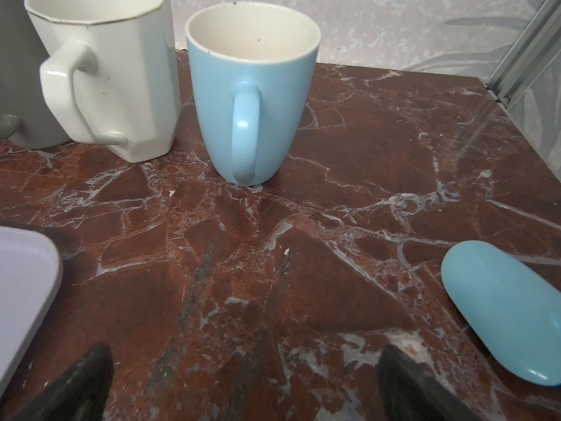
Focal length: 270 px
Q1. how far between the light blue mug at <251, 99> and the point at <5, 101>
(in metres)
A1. Just about 0.203 meters.

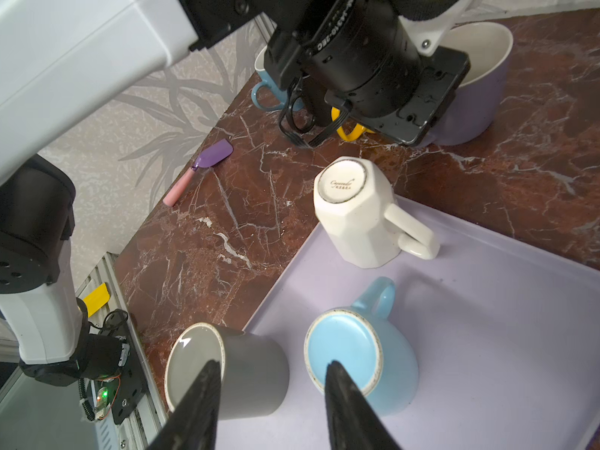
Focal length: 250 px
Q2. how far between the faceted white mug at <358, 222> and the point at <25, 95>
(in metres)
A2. Just about 0.236 meters.

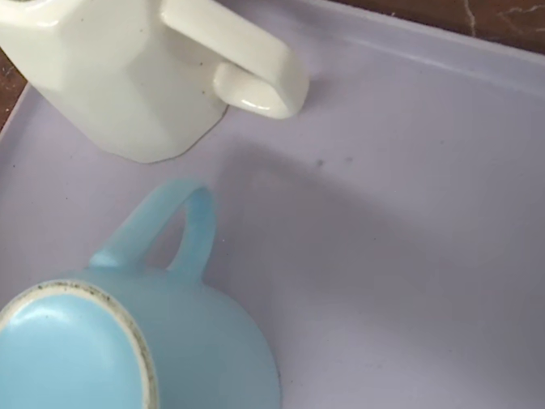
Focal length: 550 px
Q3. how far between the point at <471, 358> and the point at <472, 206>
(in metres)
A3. Just about 0.050 meters.

